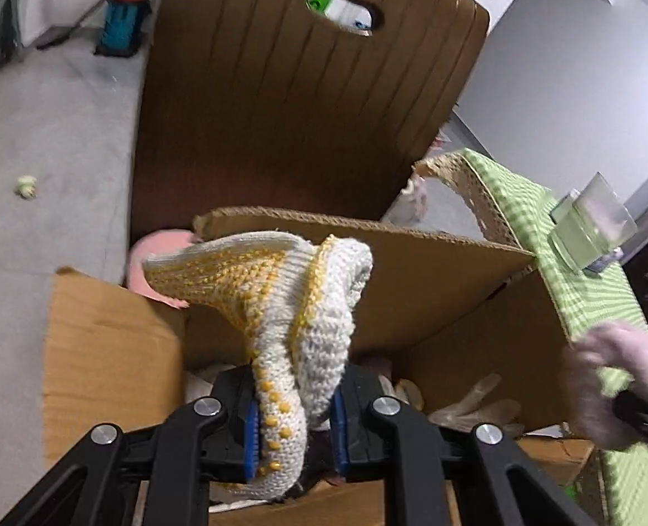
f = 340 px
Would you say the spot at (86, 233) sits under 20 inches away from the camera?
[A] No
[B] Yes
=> A
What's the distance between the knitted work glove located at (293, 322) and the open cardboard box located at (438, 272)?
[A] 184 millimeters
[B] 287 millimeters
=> A
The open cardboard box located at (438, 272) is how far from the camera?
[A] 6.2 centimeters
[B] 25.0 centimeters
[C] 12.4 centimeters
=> B
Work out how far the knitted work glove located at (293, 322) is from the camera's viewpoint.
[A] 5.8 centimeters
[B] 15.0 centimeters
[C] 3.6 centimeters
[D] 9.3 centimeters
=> D
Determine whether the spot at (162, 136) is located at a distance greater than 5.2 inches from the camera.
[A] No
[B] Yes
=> B
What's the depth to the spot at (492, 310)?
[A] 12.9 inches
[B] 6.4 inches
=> A
